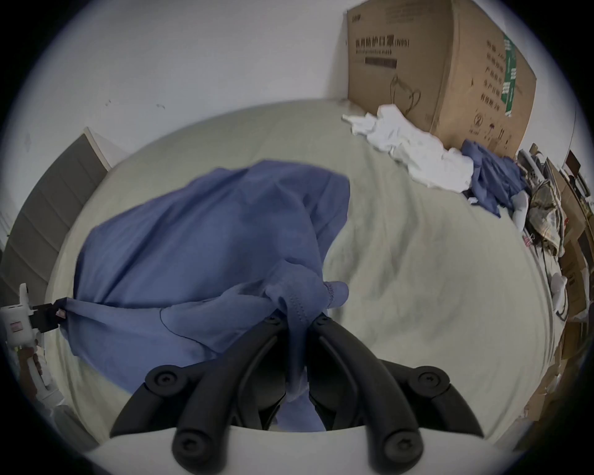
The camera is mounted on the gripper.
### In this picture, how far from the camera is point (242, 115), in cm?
56.8

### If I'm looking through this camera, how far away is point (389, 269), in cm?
17.2

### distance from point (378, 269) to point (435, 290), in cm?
7.4

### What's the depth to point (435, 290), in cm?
15.1

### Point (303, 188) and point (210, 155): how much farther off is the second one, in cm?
16.4

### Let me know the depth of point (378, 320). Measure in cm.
14.4

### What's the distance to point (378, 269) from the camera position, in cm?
17.4

